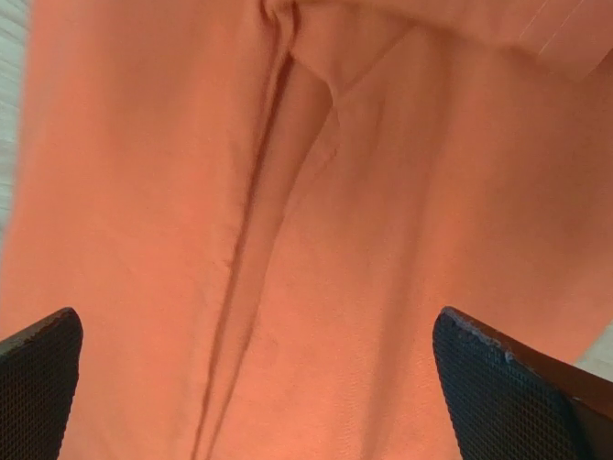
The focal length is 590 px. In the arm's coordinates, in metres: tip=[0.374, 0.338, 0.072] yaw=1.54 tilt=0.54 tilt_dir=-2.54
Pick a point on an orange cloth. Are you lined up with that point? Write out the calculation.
Orange cloth: at (382, 118)
Spot straight below the gripper: (323, 219)
Error right in the image ~ 0.018 m
Error up in the image ~ 0.036 m
Image right, in the arm's axes = (cos(yaw), sin(yaw)) = (cos(1.54), sin(1.54)) = (0.031, 1.000)
Image up, in the arm's axes = (-sin(yaw), cos(yaw)) = (-1.000, 0.031)
Move = error right * image right + error up * image up = 0.018 * (0.031, 1.000) + 0.036 * (-1.000, 0.031) = (-0.035, 0.019) m
Goal = tip + move = (0.374, 0.338) + (-0.035, 0.019) = (0.339, 0.357) m
Length of the move = sqrt((-0.035)**2 + 0.019**2) = 0.040 m
Lined up (within 0.02 m)? 0.040 >= 0.02, so no
